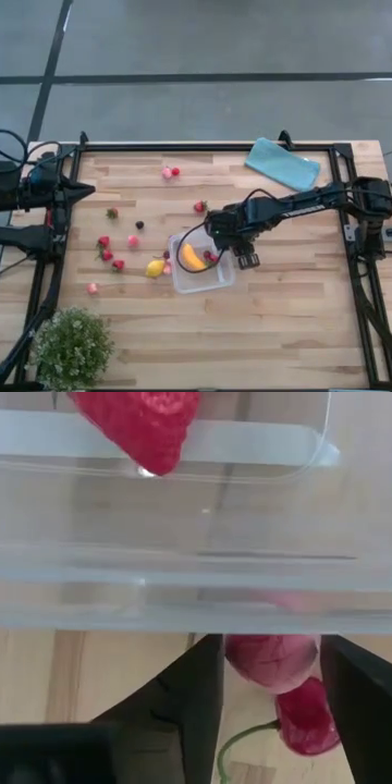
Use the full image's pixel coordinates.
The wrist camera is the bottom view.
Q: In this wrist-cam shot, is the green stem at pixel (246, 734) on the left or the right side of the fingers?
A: Left
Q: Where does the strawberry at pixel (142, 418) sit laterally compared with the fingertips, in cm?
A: 3.5 cm left
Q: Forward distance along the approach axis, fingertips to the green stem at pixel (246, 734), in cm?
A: Roughly 0.9 cm
